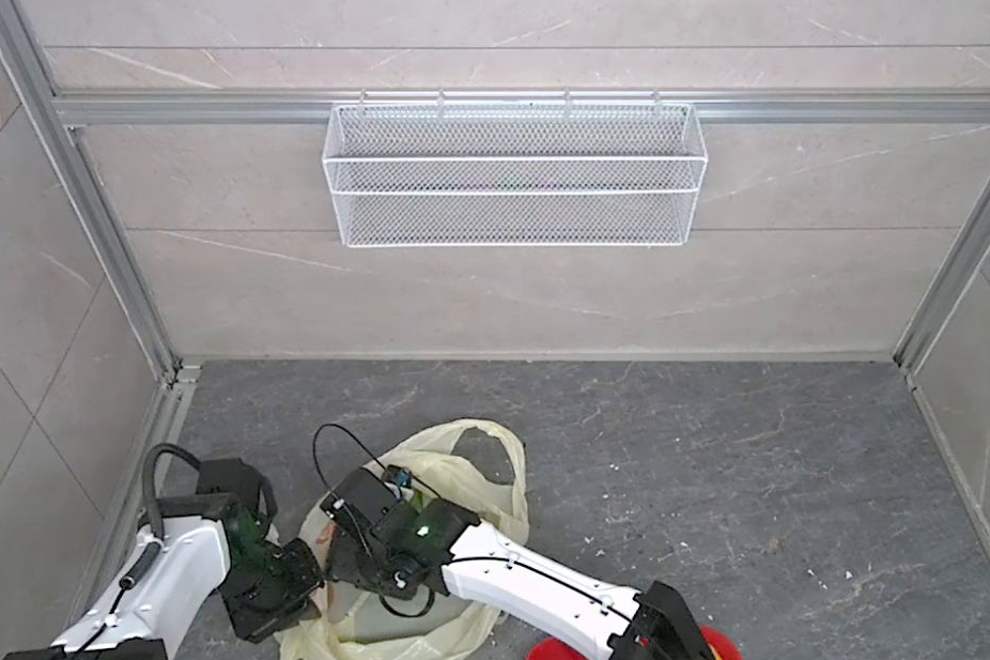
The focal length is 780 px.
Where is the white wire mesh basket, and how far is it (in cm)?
(389, 186), 95.2 cm
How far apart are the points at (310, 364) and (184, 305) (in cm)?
20.5
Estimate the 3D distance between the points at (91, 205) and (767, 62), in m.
0.861
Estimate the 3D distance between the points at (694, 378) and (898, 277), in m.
0.327
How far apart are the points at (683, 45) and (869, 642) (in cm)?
73.4
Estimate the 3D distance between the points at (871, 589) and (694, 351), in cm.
45.1
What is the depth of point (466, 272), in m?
1.138
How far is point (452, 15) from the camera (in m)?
0.859
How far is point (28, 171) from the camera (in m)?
0.917
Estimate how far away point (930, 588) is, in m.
0.984
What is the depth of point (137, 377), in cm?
120.5
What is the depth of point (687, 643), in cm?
66.8
